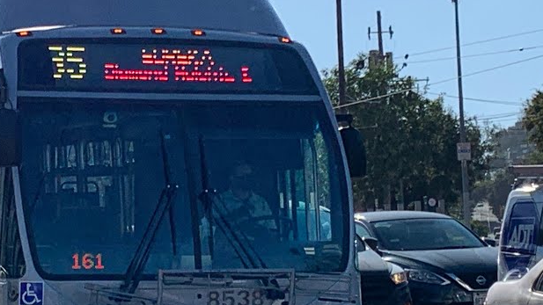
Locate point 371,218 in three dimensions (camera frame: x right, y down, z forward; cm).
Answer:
(142, 93, 2046)

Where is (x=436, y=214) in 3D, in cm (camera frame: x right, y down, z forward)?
(239, 91, 2100)

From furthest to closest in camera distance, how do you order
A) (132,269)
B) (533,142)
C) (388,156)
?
(388,156), (533,142), (132,269)

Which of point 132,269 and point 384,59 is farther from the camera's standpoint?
point 384,59

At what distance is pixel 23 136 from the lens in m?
9.51

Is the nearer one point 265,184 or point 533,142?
point 265,184

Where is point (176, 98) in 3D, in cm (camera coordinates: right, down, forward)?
(-65, -37, 986)

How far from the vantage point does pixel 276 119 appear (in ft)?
32.9

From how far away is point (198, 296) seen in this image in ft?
31.1

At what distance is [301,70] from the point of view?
404 inches

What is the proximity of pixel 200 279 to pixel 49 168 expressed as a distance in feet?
4.07

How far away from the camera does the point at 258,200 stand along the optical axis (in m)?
9.76

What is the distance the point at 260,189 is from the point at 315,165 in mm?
497

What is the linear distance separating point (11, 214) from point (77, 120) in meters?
0.78

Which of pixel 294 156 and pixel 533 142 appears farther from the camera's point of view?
pixel 533 142

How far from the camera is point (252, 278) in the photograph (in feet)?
31.4

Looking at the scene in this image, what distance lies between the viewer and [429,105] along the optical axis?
57334 mm

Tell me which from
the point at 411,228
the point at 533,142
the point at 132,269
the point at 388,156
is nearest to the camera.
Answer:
the point at 132,269

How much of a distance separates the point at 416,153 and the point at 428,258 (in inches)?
1411

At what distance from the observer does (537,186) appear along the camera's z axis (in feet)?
48.8

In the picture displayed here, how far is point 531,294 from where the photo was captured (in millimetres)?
11445

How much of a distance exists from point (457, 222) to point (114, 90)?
11443 millimetres

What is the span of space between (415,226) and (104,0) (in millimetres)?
10444
